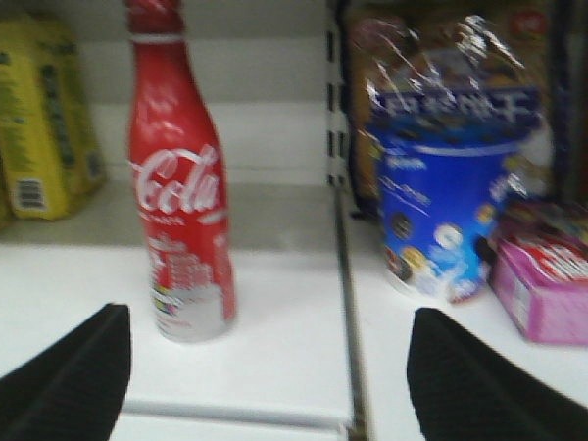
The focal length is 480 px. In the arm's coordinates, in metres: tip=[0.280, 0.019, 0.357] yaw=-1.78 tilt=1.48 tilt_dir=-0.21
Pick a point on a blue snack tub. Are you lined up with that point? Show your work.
Blue snack tub: at (441, 217)
Going straight down, the gripper lands: below the image
Offset right in the image: about 0.102 m
Offset up in the image: about 0.171 m
Image right, in the arm's axes = (cos(yaw), sin(yaw)) = (cos(-1.78), sin(-1.78)) = (-0.208, -0.978)
Image up, in the arm's axes = (-sin(yaw), cos(yaw)) = (0.978, -0.208)
Move = offset right * image right + offset up * image up = 0.102 * (-0.208, -0.978) + 0.171 * (0.978, -0.208) = (0.146, -0.135) m
Target = tip + move = (0.280, 0.019) + (0.146, -0.135) = (0.426, -0.116) m
Length of the move = sqrt(0.146^2 + (-0.135)^2) = 0.199 m
Lined up (within 0.02 m)? 0.199 >= 0.02, so no
